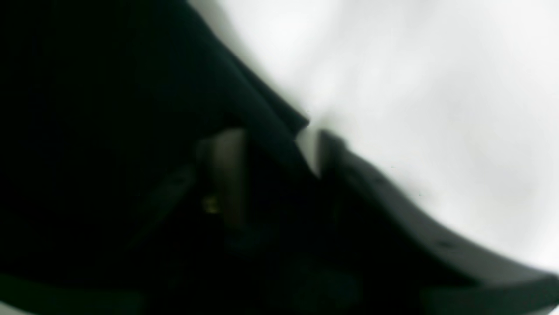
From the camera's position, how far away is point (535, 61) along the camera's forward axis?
0.404ft

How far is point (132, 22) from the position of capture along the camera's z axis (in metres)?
0.120

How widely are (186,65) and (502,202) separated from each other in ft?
0.620

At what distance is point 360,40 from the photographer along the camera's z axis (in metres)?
0.136

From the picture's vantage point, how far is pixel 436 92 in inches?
5.26

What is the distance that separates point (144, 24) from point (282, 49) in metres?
0.074

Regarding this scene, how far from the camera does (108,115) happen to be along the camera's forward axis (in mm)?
126

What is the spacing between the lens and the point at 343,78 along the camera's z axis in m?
0.140

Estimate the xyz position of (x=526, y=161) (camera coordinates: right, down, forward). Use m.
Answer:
(0.135, 0.002, 0.129)

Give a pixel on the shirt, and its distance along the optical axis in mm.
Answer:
(245,88), 122 mm

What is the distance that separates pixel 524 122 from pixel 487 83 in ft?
0.093

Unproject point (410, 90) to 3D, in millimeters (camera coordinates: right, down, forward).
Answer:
(74, -38, 136)

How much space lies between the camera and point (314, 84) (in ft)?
0.469

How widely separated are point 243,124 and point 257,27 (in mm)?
66

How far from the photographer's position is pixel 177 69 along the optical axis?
0.402 feet
